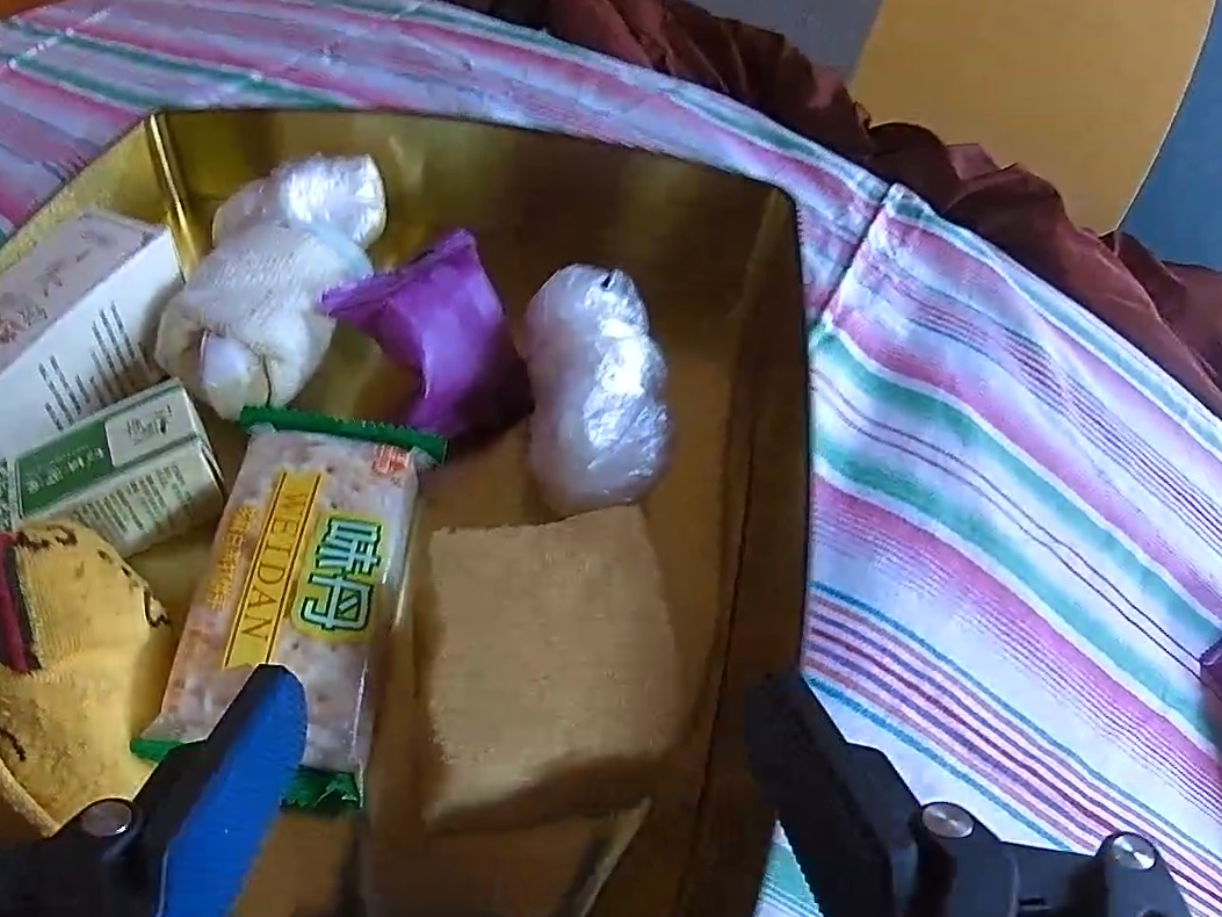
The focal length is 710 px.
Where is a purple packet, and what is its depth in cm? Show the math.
Pixel: (433, 315)
Edges: (395, 269), (477, 440)
Span in the image = √((477 − 395)² + (440 − 269)²) = 190 px
Physical span ≈ 5.8 cm
Depth = focal length × physical span ÷ span in the image = 710 × 5.8 ÷ 190 = 21.7 cm
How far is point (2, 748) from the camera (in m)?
0.121
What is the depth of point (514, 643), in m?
0.147
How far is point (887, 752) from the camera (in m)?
0.171
